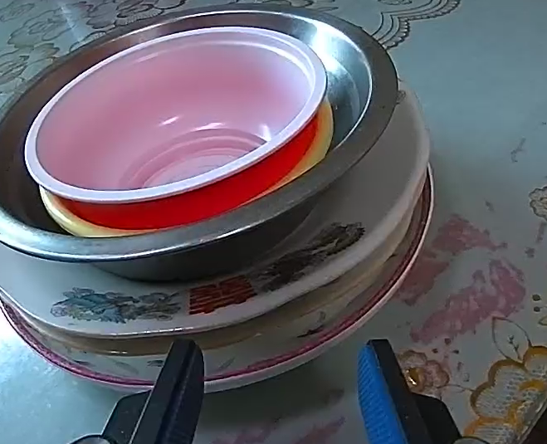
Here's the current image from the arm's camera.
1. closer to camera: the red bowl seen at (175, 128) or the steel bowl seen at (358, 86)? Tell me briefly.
The steel bowl sits closer.
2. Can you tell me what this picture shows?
A pink bowl sits inside other nested bowls, including a metal one, on top of white dishes with printed designs, with dark gripper fingers at the bottom edge.
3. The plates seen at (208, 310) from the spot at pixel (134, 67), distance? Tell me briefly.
Approximately 130 mm.
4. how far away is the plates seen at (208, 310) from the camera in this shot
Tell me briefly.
Looks like 150 mm.
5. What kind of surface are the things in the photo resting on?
A flat surface with a floral pattern
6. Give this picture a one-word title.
Stack
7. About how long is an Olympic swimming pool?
50 metres
